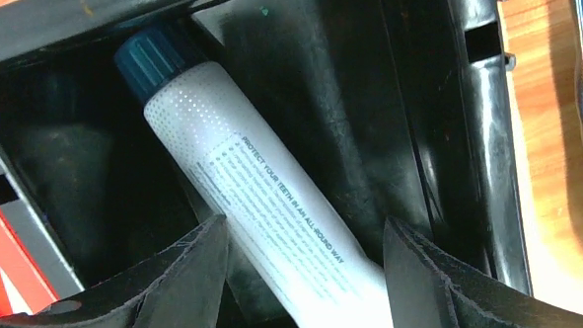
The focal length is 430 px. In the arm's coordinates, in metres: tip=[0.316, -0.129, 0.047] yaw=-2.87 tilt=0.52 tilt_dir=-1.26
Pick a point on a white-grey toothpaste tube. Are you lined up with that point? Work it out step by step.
White-grey toothpaste tube: at (262, 203)
Spot straight below the gripper: (304, 221)
Offset right in the picture: about -0.013 m
Offset up in the picture: about 0.010 m
Picture right, in the arm's axes = (cos(yaw), sin(yaw)) = (cos(-2.87), sin(-2.87)) = (-0.963, -0.268)
Picture up, in the arm's axes = (-sin(yaw), cos(yaw)) = (0.268, -0.963)
Move = offset right * picture right + offset up * picture up = -0.013 * (-0.963, -0.268) + 0.010 * (0.268, -0.963) = (0.015, -0.006) m
New position = tip + move = (0.316, -0.129) + (0.015, -0.006) = (0.331, -0.135) m
Length of the move = sqrt(0.015^2 + (-0.006)^2) = 0.016 m
Lined up (within 0.02 m)? 0.016 < 0.02, so yes
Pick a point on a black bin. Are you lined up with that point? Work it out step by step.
Black bin: at (474, 138)
Spot straight below the gripper: (304, 221)
Offset right in the picture: about 0.040 m
Offset up in the picture: about 0.043 m
Picture right, in the arm's axes = (cos(yaw), sin(yaw)) = (cos(-2.87), sin(-2.87)) = (-0.963, -0.268)
Picture up, in the arm's axes = (-sin(yaw), cos(yaw)) = (0.268, -0.963)
Move = offset right * picture right + offset up * picture up = 0.040 * (-0.963, -0.268) + 0.043 * (0.268, -0.963) = (-0.027, -0.052) m
New position = tip + move = (0.316, -0.129) + (-0.027, -0.052) = (0.289, -0.181) m
Length of the move = sqrt((-0.027)^2 + (-0.052)^2) = 0.059 m
Lined up (within 0.02 m)? 0.059 >= 0.02, so no
